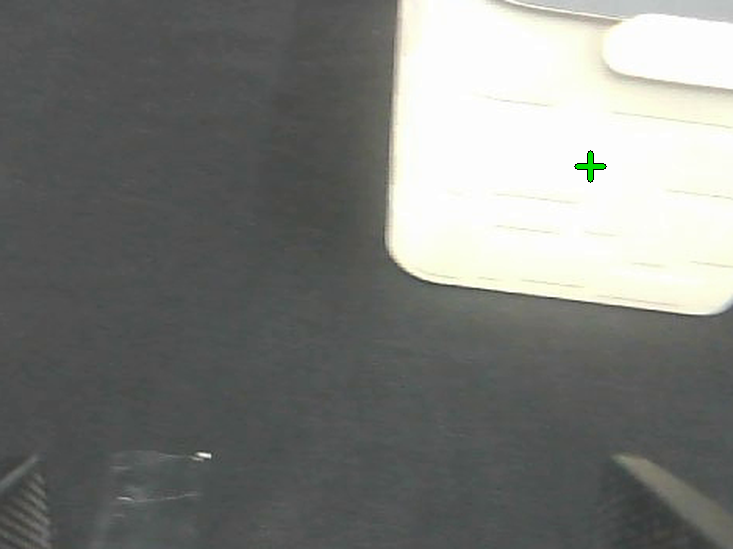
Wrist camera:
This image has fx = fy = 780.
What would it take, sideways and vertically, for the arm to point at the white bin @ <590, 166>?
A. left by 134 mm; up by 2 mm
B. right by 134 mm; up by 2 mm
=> B
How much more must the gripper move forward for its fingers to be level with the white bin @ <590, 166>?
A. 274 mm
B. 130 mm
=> A
